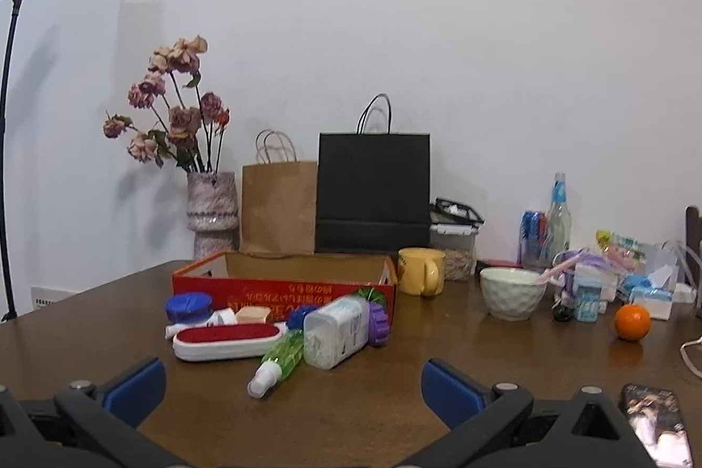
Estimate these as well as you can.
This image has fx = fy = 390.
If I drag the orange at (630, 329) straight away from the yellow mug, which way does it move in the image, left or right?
right
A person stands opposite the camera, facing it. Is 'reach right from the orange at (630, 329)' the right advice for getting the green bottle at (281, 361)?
yes
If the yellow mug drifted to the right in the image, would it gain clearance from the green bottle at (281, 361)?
yes
